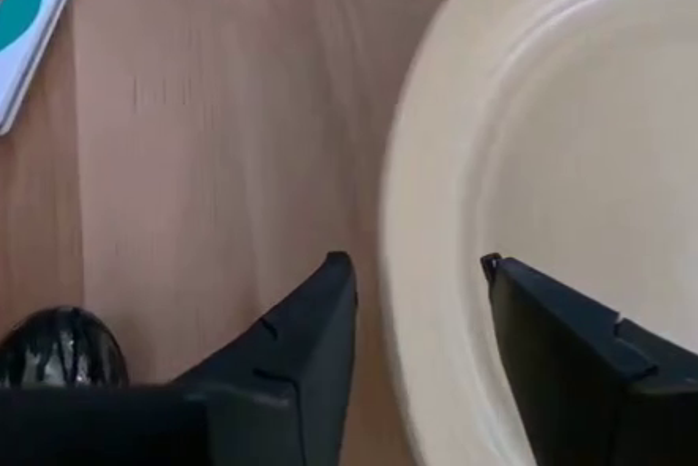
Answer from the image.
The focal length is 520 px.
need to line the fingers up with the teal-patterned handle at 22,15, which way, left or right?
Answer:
left
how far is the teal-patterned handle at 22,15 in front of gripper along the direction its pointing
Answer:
5.0 cm
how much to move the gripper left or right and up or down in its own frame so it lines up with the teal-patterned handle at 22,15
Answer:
10.8 cm to the left and 5.1 cm up
